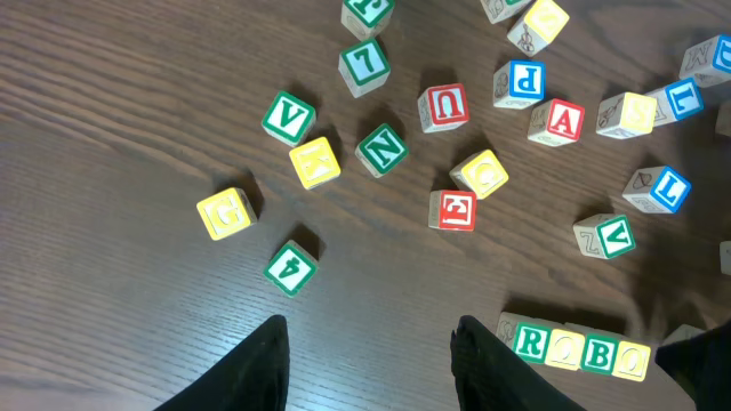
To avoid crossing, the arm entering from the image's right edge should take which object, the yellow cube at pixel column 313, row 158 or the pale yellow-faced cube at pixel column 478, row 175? the pale yellow-faced cube
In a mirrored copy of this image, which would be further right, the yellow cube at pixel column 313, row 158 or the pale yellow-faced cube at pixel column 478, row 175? the yellow cube
